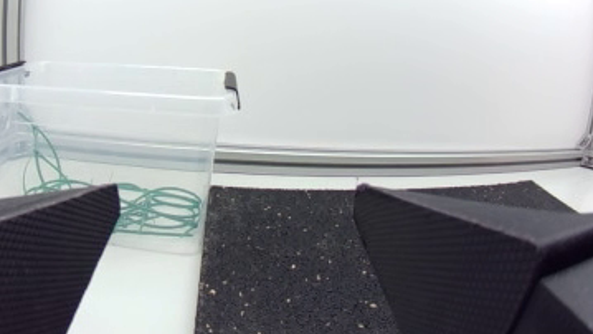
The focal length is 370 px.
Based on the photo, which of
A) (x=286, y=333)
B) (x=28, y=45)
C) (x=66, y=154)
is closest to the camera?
(x=286, y=333)

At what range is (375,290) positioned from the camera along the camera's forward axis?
35.0 cm

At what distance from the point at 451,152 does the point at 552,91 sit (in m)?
0.337

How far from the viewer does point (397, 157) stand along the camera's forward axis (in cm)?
66.2

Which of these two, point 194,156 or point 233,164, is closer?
point 194,156

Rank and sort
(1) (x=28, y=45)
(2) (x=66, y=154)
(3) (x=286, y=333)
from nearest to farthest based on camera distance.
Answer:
1. (3) (x=286, y=333)
2. (2) (x=66, y=154)
3. (1) (x=28, y=45)

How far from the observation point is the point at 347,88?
25.32 inches

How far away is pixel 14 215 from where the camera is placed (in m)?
0.047

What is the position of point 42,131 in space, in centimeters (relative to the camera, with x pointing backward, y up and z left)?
(-29.8, 2.5, 24.1)

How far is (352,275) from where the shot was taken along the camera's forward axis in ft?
1.219

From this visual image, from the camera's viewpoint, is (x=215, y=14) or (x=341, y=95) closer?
(x=215, y=14)

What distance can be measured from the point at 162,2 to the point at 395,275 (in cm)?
59.0

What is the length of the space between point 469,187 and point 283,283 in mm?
408

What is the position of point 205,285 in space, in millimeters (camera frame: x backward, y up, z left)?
(-327, -111, 79)

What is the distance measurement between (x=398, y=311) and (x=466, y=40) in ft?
2.326

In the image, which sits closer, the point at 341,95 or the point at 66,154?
the point at 66,154

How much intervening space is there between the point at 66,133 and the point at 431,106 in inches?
24.34

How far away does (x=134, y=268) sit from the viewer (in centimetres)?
34.5

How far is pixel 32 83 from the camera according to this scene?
0.397m

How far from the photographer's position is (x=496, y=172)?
72.0 centimetres

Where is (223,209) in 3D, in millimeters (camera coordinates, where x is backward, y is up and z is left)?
(-466, -54, 90)

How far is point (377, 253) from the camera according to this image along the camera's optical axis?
3.23 inches

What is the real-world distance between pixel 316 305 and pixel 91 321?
193mm
